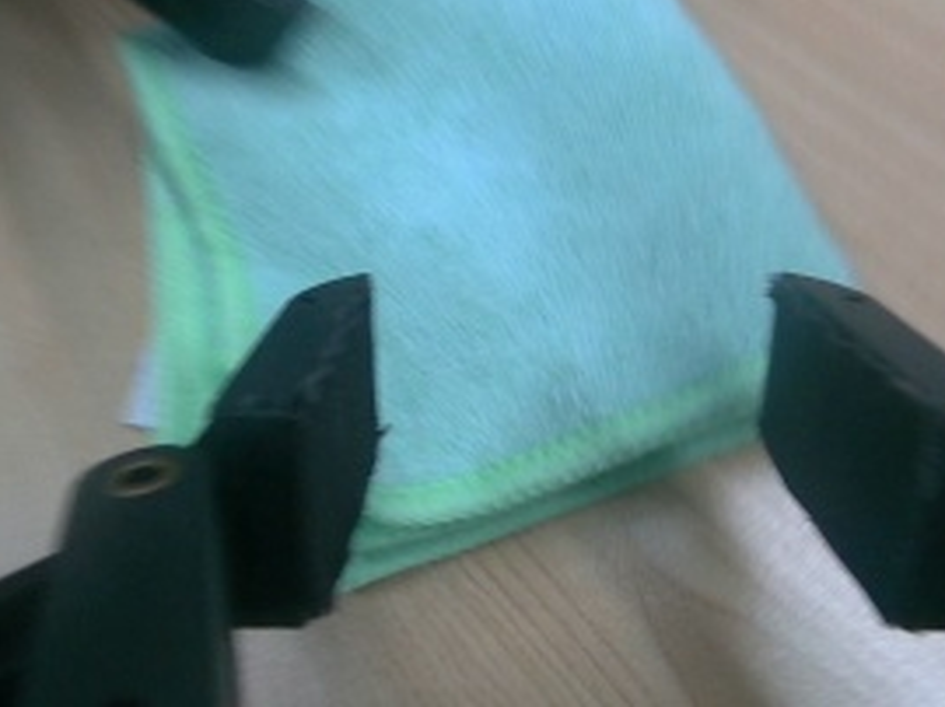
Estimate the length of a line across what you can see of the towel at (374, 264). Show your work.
True size ≈ 14.1 cm
Edge pixels: (156, 347), (762, 119)
Size in pixels = √((762 - 156)² + (347 - 119)²) = 647 px
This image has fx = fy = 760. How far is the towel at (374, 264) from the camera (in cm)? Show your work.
Distance = focal length · true size / size in pixels = 760 · 14.1 / 647 = 16.6 cm
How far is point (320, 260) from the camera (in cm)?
16.6
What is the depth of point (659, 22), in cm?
18.6
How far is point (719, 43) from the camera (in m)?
0.181
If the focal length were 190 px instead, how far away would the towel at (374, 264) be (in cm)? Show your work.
Distance = focal length · true size / size in pixels = 190 · 14.1 / 647 = 4.1 cm
